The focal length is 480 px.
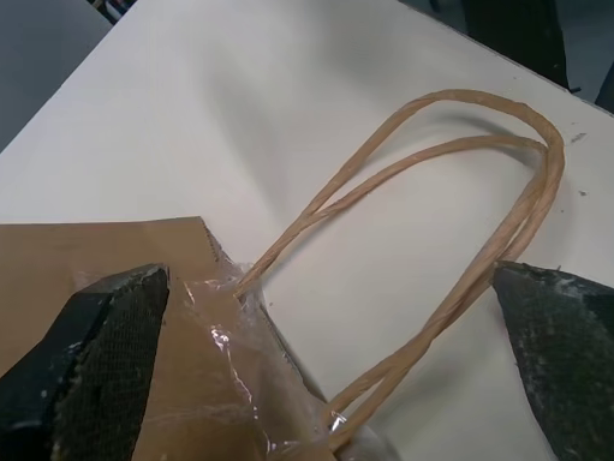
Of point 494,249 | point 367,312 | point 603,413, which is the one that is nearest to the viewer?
point 603,413

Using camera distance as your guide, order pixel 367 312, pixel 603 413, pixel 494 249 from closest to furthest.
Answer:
pixel 603 413 < pixel 494 249 < pixel 367 312

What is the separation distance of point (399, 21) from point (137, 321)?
7.12 inches

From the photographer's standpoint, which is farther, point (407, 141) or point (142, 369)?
point (407, 141)

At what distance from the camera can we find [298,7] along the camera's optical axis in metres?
0.270

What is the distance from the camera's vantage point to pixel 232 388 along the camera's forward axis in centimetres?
12.4

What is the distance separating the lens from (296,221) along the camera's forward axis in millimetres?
180

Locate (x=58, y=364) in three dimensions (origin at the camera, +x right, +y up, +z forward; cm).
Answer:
(-3.3, -1.8, 6.1)

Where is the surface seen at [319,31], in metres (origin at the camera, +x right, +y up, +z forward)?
(0.006, 0.103, 0.245)

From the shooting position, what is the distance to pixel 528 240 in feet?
0.370

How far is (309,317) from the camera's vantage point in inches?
6.10

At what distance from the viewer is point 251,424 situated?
0.371 feet

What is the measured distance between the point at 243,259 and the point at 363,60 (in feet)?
0.336

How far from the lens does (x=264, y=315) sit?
0.521ft

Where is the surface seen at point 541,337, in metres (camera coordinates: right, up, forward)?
(0.041, -0.019, 0.084)

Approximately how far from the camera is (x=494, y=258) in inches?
4.37

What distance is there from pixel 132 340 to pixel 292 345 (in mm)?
80

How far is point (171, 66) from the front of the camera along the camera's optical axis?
0.338 m

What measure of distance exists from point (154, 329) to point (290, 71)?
183mm

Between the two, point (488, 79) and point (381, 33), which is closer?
point (488, 79)

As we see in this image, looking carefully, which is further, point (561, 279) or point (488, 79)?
point (488, 79)

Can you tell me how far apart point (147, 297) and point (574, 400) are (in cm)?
7.4
